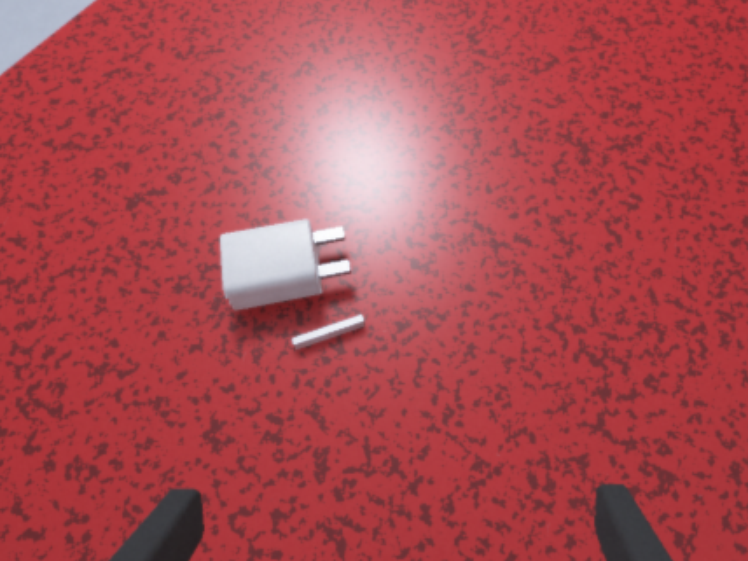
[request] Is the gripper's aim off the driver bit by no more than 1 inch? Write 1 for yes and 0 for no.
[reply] 0
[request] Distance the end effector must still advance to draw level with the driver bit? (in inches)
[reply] 7.4 inches
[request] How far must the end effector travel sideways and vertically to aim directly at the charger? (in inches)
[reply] 3.0 inches left, then 0.8 inches up
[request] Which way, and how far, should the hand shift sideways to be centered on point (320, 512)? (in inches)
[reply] 1.8 inches left
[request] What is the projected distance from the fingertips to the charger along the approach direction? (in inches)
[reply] 7.7 inches
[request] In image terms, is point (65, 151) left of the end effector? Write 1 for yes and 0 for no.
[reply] 1
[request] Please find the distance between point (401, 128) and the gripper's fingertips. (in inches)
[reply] 11.9 inches
